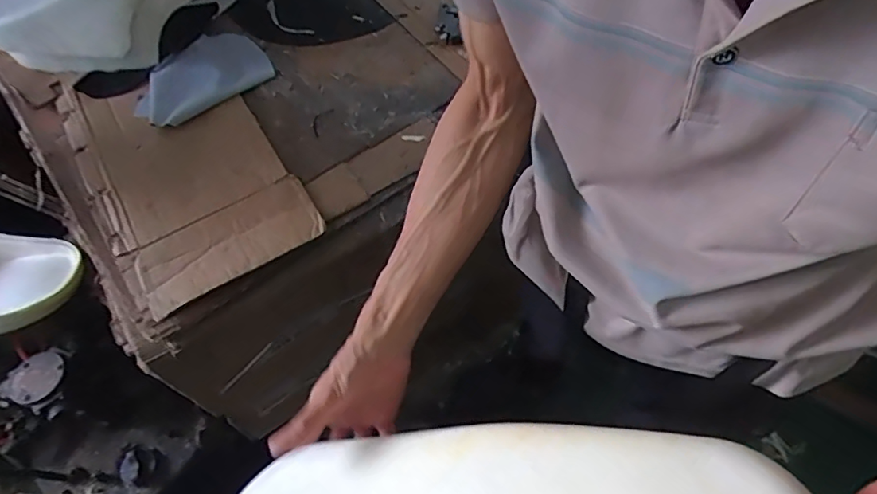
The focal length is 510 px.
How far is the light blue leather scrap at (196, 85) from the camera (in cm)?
86.3
